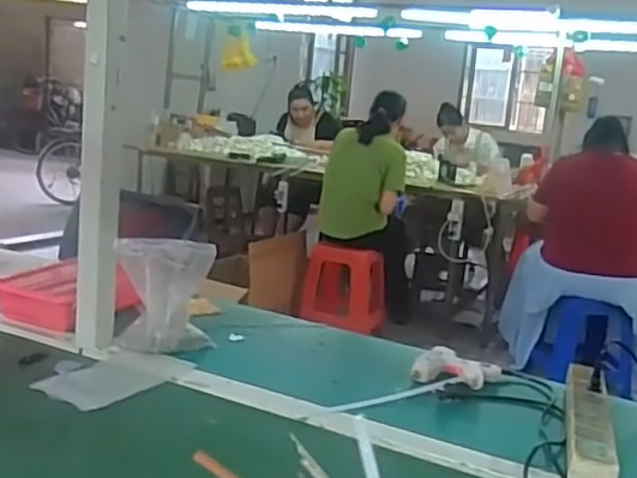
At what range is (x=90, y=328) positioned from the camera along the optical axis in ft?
3.487

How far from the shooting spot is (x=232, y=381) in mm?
994

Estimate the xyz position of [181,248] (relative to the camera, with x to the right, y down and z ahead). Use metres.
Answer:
(-0.210, 0.013, 1.087)

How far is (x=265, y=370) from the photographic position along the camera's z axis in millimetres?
1057

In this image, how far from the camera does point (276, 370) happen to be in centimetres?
106.2

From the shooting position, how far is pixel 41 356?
1033 mm

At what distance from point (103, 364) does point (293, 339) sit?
313 millimetres

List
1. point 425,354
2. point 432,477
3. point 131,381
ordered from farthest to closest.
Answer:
point 425,354
point 131,381
point 432,477

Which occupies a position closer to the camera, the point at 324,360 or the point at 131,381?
the point at 131,381

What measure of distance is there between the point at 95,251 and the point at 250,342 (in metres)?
0.285

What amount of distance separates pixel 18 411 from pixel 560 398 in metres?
0.728

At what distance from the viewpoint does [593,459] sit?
30.62 inches

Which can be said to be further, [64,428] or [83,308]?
[83,308]

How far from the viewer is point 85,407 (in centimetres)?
89.3

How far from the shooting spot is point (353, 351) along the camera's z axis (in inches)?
45.18

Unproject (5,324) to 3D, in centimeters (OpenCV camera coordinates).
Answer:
(-49.5, 13.5, 113.1)

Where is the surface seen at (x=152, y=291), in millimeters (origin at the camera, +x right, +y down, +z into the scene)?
(-248, 78, 1065)

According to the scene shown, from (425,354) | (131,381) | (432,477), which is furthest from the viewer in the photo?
(425,354)

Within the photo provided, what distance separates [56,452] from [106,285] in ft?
0.969

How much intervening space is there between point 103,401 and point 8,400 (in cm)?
12.0

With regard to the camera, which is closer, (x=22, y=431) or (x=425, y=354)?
(x=22, y=431)

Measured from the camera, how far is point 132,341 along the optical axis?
1.066 m

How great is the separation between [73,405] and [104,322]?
20.0 centimetres
